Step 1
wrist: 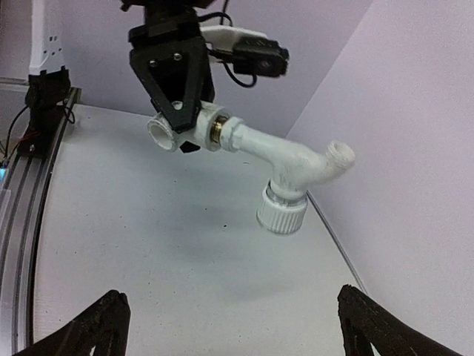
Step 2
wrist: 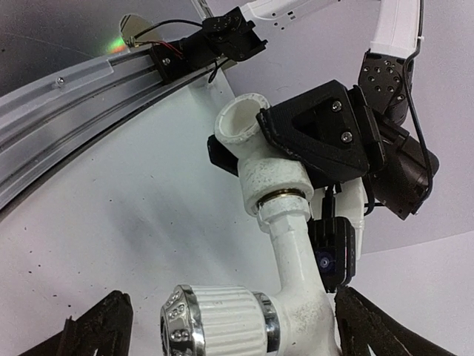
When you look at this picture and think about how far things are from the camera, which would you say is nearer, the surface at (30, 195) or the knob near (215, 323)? The knob near (215, 323).
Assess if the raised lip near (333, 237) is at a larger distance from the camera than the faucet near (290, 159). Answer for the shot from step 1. Yep.
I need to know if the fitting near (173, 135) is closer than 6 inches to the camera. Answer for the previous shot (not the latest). Nope.
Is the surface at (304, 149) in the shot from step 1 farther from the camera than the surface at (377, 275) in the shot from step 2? Nope.
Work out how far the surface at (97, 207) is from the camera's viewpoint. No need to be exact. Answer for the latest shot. About 10 inches.
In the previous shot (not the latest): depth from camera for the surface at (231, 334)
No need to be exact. About 14 inches.
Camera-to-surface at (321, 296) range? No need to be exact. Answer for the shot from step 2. About 4 inches.
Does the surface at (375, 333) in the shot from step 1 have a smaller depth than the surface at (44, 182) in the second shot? Yep.
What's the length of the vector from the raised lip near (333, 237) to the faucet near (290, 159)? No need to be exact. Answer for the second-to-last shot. About 25 inches.
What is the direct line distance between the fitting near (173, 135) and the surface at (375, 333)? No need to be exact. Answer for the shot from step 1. About 7 inches.
